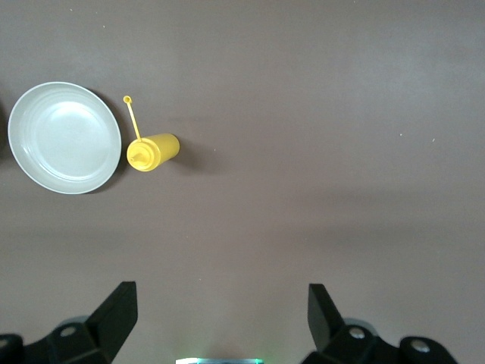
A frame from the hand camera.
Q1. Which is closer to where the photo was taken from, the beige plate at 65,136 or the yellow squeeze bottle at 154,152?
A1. the yellow squeeze bottle

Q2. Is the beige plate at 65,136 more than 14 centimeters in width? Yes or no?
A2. yes

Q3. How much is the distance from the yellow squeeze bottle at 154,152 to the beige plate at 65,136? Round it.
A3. 24 centimeters

